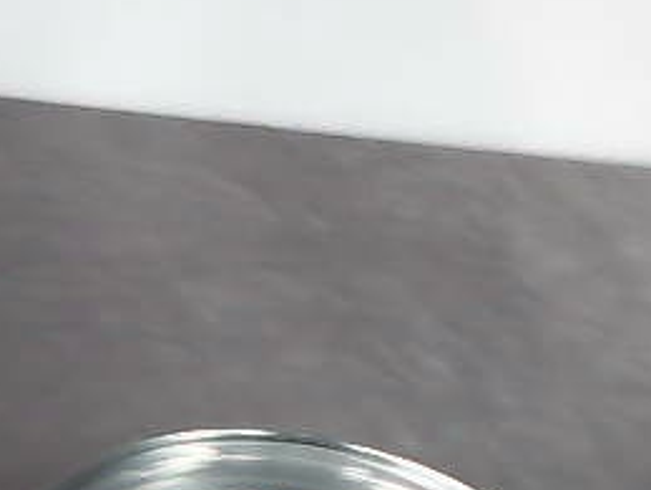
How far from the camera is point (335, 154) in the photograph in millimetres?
915

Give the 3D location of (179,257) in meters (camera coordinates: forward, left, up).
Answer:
(0.710, 0.091, -0.008)

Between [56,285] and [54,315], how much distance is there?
0.091 feet

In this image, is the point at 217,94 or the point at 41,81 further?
the point at 217,94

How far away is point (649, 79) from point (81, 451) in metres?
0.676

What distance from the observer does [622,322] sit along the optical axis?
2.828 feet

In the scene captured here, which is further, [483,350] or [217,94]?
[217,94]

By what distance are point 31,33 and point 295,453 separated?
471mm

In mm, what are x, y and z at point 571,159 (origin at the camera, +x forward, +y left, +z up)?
(1086, -228, 78)

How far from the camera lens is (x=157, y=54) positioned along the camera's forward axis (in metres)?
0.814

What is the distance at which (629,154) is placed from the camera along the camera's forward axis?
3.526 ft

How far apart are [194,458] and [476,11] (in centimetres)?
62.2

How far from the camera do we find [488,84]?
96.3cm

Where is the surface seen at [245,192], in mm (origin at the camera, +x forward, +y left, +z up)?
(809, 57, 37)

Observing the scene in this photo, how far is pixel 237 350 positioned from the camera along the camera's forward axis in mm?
653

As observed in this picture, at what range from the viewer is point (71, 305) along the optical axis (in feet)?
2.060

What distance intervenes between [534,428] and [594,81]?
15.95 inches

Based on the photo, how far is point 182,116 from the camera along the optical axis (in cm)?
85.9

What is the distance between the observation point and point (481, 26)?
0.920 metres

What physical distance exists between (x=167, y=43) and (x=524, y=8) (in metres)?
0.291
